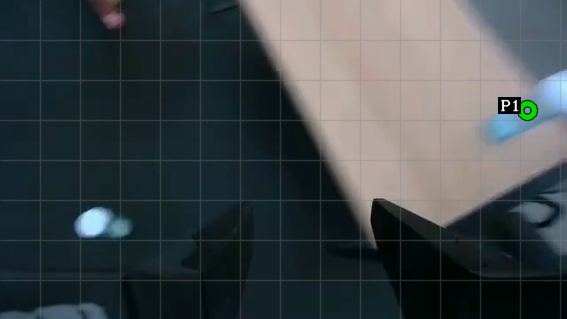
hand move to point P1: Right: 16.5 cm / up: 1.8 cm / forward: 11.0 cm
